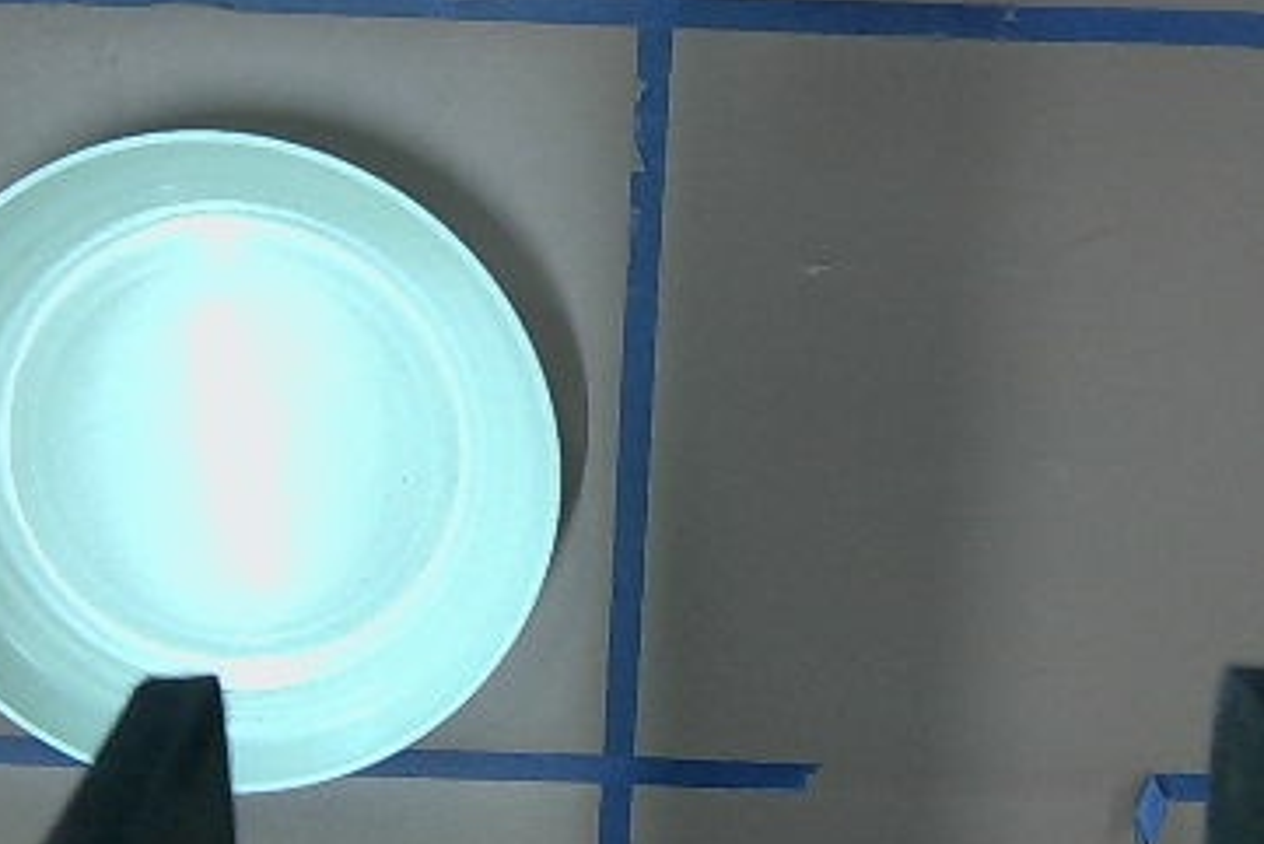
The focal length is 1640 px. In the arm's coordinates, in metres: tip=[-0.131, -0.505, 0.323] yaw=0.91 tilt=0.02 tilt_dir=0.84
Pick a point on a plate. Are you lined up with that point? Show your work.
Plate: at (215, 414)
Going straight down, the gripper lands at: (640, 221)
Offset right in the image ≈ -0.126 m
Offset up in the image ≈ -0.054 m
Image right, in the arm's axes = (cos(yaw), sin(yaw)) = (cos(0.91), sin(0.91)) = (0.614, 0.790)
Image up, in the arm's axes = (-sin(yaw), cos(yaw)) = (-0.790, 0.614)
Move = offset right × image right + offset up × image up = -0.126 × (0.614, 0.790) + (-0.054) × (-0.790, 0.614) = (-0.035, -0.133) m
New position = tip + move = (-0.131, -0.505) + (-0.035, -0.133) = (-0.166, -0.638) m
Length of the move = √((-0.035)² + (-0.133)²) = 0.138 m
Lined up (within 0.02 m)? 0.138 ≥ 0.02, so no
